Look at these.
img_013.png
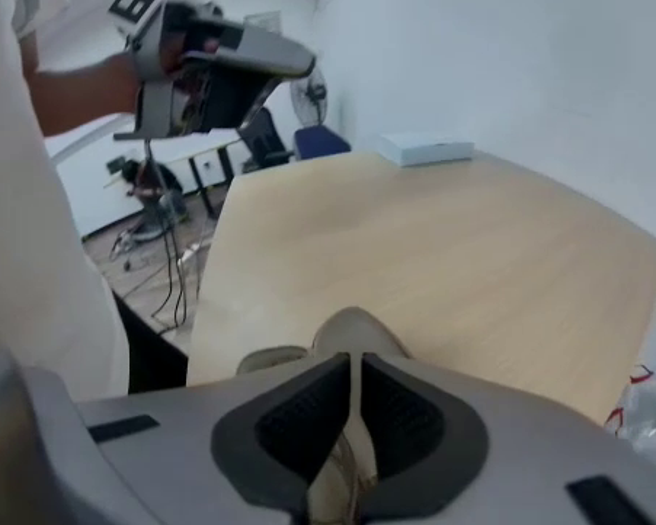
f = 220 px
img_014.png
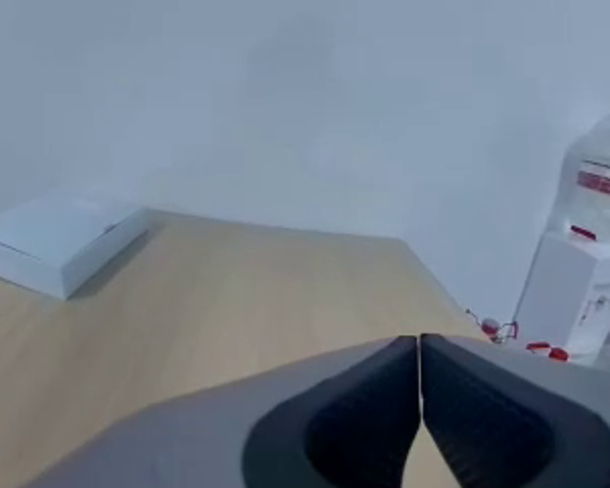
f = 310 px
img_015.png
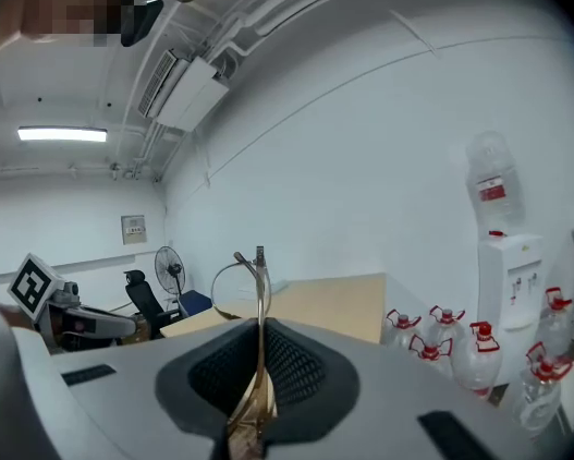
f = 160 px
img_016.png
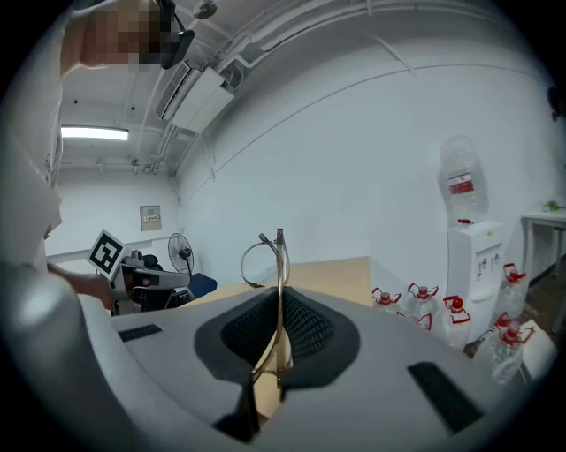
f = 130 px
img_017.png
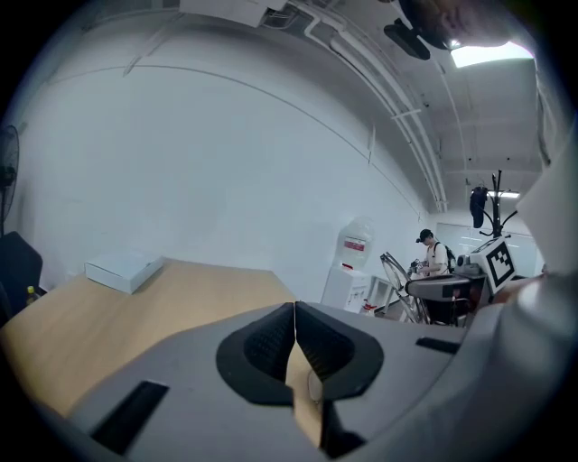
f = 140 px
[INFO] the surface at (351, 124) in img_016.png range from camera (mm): 841
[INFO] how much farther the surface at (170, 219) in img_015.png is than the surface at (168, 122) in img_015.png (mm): 1254
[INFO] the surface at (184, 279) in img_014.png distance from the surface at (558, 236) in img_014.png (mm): 1198
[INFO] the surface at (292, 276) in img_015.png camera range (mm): 1372
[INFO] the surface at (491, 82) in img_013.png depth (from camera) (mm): 541
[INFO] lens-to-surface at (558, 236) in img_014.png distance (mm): 902
